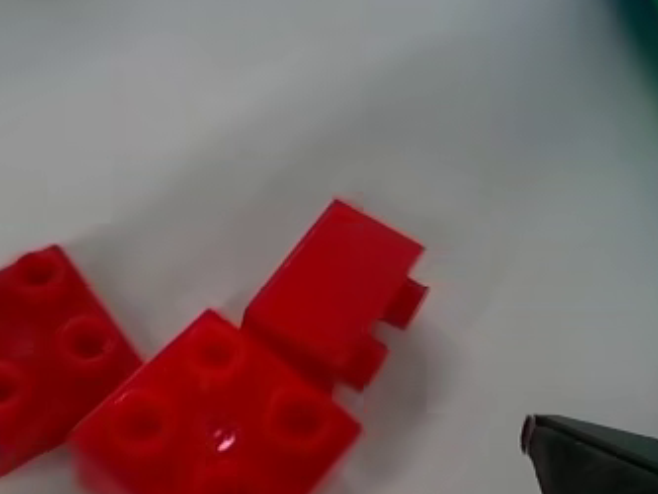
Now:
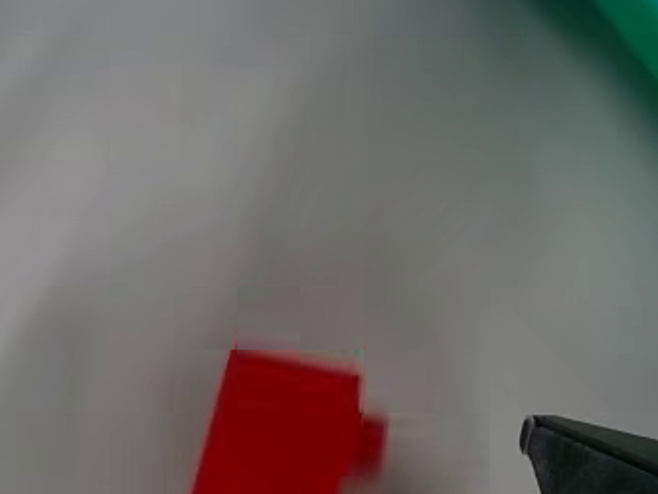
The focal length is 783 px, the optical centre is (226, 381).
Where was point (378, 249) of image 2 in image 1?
[403, 104]
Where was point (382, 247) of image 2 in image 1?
[406, 104]
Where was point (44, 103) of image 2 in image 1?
out of view
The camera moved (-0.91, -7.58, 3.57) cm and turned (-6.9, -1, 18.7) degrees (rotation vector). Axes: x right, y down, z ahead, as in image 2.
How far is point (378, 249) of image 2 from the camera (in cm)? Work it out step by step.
Same point in image 1: (403, 104)
Lens distortion: small
Without the rotation = (403, 104) rotated by (6.9, 1, -18.7) degrees = (308, -55)
Disparity in y = -55 - 249 = -304 px
Pixels from centre = -55 - 381 = -436 px
Depth = (focal length * move down - pixels from centre * move ahead) / disparity = (783 * (-7.58) - (-436) * 3.57) / (-304) = (-5935.14 - (-1556.52)) / (-304) = -4378.62 / (-304) = 14.4 cm
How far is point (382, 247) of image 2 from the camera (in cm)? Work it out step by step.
Same point in image 1: (406, 104)
Lens distortion: small
Without the rotation = (406, 104) rotated by (6.9, 1, -18.7) degrees = (311, -56)
Disparity in y = -56 - 247 = -303 px
Pixels from centre = -56 - 381 = -437 px
Depth = (focal length * move down - pixels from centre * move ahead) / disparity = (783 * (-7.58) - (-437) * 3.57) / (-303) = (-5935.14 - (-1560.09)) / (-303) = -4375.05 / (-303) = 14.4 cm
